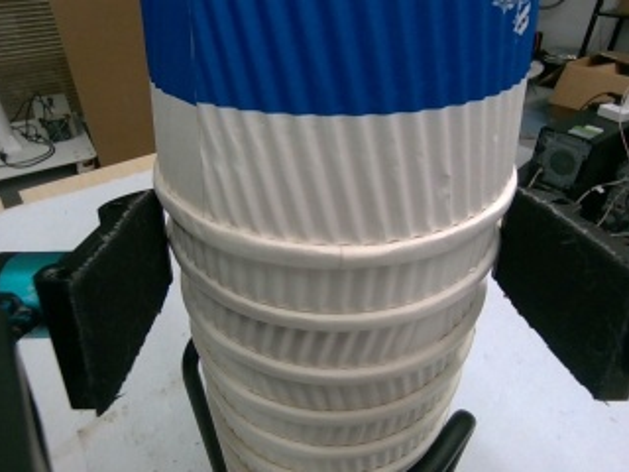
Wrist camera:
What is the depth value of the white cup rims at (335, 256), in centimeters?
approx. 6.1 cm
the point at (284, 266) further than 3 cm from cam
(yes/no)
yes
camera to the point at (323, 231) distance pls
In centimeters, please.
approx. 6.1 cm
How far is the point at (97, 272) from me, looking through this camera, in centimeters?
approx. 7.2 cm
